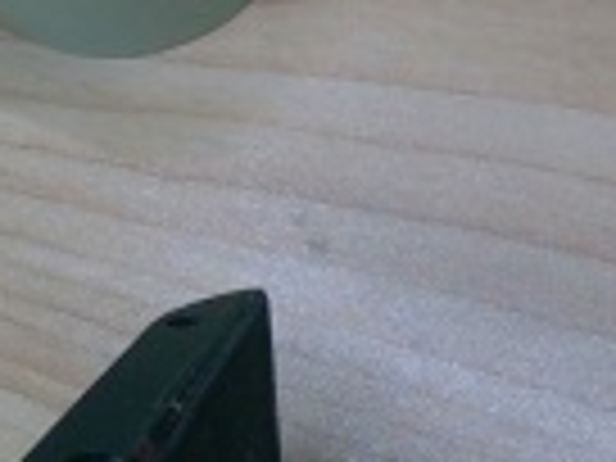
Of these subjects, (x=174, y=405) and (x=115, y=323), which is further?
(x=115, y=323)

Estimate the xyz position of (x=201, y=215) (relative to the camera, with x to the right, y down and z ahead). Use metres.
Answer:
(-0.012, -0.002, 0.129)

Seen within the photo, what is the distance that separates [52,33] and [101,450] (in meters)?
0.090

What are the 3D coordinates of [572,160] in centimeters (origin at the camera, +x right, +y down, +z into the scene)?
(3.4, -0.9, 12.4)

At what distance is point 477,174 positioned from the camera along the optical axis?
0.125m

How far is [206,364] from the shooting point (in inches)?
3.13

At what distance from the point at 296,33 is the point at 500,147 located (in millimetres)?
35

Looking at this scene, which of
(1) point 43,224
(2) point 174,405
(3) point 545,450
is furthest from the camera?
(1) point 43,224

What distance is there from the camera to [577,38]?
0.136 metres

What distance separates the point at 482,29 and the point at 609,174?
30 mm

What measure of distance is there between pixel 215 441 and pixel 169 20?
0.079m

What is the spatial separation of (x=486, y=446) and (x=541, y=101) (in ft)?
0.162

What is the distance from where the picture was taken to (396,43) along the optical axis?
14.0cm

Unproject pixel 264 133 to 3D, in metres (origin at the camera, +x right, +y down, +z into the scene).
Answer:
(-0.005, -0.013, 0.134)

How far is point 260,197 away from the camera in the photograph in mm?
129

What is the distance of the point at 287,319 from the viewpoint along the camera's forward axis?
11.8 centimetres

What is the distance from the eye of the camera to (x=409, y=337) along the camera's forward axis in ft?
0.374

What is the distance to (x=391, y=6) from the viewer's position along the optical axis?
5.67 inches

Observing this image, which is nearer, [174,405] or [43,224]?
[174,405]

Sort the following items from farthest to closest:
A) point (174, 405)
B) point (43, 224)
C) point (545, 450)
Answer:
point (43, 224) → point (545, 450) → point (174, 405)

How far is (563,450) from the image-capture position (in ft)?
0.338
